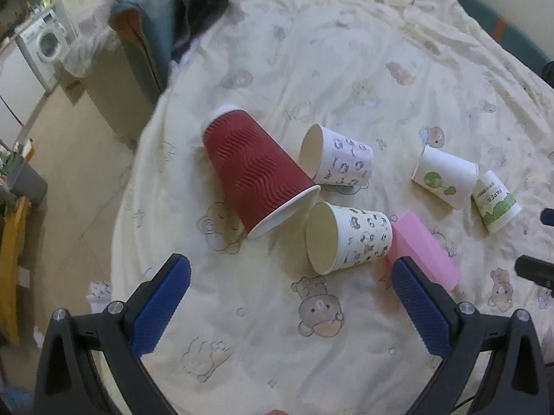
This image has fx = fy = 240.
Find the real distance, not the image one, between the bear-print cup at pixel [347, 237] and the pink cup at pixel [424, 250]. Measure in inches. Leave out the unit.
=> 3.5
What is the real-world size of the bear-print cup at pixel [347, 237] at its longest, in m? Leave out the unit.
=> 0.090
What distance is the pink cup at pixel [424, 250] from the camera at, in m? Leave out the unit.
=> 0.208
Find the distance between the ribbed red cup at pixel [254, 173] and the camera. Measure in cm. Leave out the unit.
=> 20.9
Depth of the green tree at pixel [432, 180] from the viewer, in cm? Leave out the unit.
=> 26.4
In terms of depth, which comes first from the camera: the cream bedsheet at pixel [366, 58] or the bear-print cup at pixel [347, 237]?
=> bear-print cup
